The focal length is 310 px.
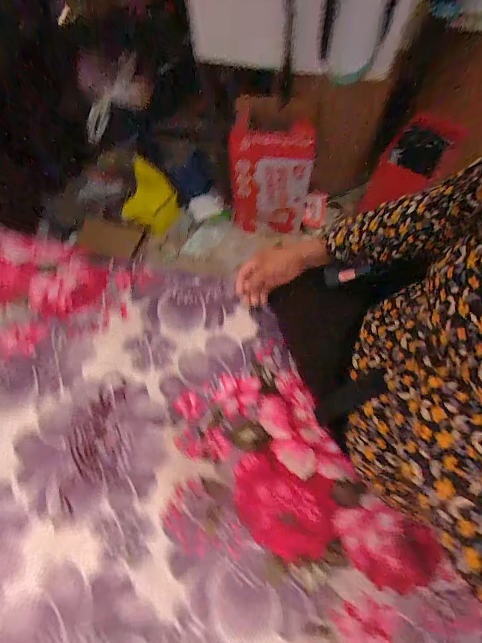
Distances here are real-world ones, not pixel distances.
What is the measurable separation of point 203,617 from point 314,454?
0.876 ft

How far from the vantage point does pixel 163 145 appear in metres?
0.911

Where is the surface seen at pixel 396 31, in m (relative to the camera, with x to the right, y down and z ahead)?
(0.310, -0.577, 0.623)

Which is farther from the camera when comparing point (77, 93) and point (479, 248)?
point (77, 93)

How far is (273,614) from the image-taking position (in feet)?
1.394

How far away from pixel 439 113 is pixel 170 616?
1222 millimetres

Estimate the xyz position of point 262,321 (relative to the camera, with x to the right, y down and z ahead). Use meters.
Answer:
(0.038, 0.000, 0.559)

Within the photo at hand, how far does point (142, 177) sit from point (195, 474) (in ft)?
3.145

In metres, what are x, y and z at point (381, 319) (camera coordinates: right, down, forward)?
(0.194, -0.003, 0.433)

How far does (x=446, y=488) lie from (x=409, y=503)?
0.559ft

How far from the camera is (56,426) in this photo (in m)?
0.524

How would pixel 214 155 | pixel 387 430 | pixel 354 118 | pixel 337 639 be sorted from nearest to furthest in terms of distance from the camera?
pixel 387 430 < pixel 337 639 < pixel 354 118 < pixel 214 155

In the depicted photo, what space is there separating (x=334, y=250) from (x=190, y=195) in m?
0.846

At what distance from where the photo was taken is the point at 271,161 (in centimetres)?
86.4

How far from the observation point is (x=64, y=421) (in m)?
0.527

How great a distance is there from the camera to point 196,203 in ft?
3.666

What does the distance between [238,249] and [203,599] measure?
95.6 centimetres

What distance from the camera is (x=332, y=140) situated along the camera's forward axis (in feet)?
2.978

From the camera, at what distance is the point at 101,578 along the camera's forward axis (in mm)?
440

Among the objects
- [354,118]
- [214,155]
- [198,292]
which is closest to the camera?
[198,292]

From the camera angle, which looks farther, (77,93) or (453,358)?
(77,93)

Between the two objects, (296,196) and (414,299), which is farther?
(296,196)

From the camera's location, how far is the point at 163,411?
1.741 ft
